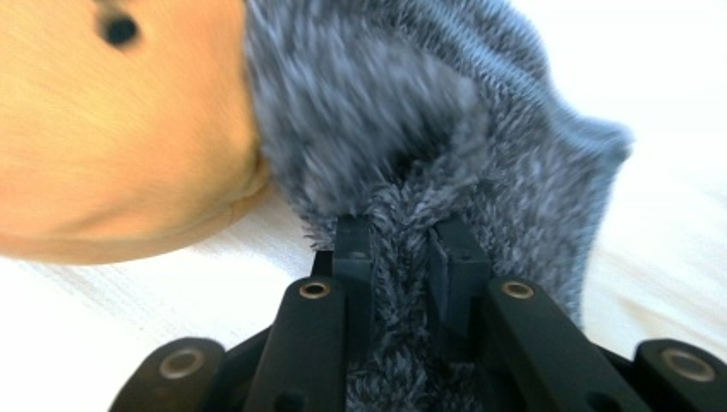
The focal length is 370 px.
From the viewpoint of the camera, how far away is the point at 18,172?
0.229 feet

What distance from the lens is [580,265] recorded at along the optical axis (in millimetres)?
120

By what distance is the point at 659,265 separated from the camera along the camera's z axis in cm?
13.4

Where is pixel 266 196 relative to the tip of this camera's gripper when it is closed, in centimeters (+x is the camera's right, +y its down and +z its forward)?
(-4.6, -1.0, 3.1)

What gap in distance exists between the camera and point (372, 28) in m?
0.090

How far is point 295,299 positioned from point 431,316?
33mm

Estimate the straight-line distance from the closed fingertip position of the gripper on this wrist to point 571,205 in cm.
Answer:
5.6

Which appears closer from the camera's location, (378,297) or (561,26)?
(378,297)

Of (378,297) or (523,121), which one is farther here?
(523,121)

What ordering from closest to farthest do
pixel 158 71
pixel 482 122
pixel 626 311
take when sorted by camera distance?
pixel 158 71
pixel 482 122
pixel 626 311

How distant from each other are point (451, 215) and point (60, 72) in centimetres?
8.7

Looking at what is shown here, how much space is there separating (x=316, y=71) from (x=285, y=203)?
0.068 meters

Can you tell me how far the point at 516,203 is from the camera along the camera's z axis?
108 mm

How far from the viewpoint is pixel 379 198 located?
9.1 centimetres

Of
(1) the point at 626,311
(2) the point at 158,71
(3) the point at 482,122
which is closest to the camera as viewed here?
(2) the point at 158,71

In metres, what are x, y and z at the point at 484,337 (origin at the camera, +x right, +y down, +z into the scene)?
(0.023, 0.025, 0.072)

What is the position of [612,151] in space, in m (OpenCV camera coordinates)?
(0.086, -0.018, 0.127)

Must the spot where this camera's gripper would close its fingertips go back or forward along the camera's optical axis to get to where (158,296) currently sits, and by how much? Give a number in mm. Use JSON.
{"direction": "forward", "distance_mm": 31}

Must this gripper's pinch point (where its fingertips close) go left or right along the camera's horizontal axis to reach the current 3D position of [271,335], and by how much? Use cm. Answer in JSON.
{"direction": "left", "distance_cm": 2.3}

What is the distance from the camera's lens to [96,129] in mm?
71

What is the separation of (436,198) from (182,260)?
0.105 m

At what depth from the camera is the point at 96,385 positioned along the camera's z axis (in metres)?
0.141

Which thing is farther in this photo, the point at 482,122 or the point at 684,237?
the point at 684,237

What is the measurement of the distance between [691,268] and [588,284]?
3.9cm

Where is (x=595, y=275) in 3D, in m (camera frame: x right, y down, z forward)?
(0.082, 0.025, 0.131)

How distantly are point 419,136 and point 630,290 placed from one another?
0.343ft

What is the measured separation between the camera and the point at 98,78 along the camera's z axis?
0.235 feet
